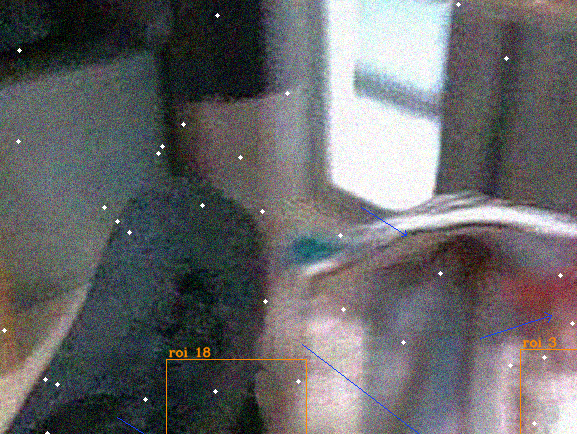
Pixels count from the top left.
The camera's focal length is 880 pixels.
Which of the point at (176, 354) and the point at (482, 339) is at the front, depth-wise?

The point at (176, 354).

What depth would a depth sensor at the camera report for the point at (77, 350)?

~2.8 in.

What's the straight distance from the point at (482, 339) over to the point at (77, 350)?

~6.9 in.

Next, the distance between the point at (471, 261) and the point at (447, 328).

~0.7 in.

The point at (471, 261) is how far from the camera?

~9.2 in.

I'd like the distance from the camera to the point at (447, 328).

~9.2 in.

